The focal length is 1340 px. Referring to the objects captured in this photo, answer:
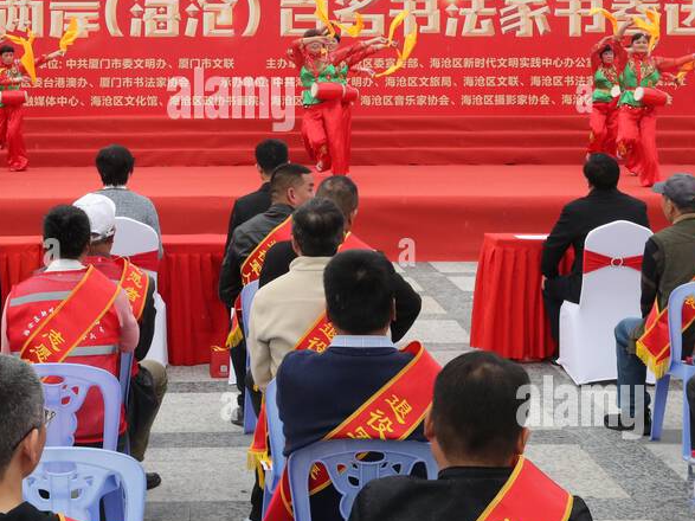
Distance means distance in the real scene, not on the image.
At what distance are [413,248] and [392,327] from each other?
4.71 m

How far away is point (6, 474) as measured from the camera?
1742mm

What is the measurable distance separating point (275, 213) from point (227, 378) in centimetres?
135

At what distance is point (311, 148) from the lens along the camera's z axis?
354 inches

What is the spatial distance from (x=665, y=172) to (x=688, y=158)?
66 cm

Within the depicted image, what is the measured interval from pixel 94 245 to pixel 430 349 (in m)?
2.48

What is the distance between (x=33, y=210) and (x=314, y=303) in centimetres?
466

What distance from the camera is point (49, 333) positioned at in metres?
3.21

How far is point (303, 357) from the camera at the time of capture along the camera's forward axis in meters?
2.55

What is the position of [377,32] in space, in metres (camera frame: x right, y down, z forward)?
(0.24, -1.85, 10.86)

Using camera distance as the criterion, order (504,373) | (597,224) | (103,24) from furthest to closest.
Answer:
1. (103,24)
2. (597,224)
3. (504,373)

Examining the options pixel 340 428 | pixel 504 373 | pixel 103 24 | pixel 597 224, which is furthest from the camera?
pixel 103 24

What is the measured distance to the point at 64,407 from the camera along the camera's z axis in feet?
10.0

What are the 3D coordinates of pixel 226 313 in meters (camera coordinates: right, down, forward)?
(-0.50, 0.22, 5.56)

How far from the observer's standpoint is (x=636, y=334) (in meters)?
4.66

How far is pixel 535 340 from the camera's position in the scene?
5.71 m

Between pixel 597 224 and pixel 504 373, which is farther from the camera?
pixel 597 224

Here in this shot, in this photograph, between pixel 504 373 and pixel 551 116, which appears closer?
pixel 504 373

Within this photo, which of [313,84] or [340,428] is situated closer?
[340,428]

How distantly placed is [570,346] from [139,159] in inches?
212

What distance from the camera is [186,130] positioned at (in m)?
10.4

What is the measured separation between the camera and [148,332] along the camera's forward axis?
3817 mm

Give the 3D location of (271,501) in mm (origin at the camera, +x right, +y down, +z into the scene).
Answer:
(-151, 472, 2687)
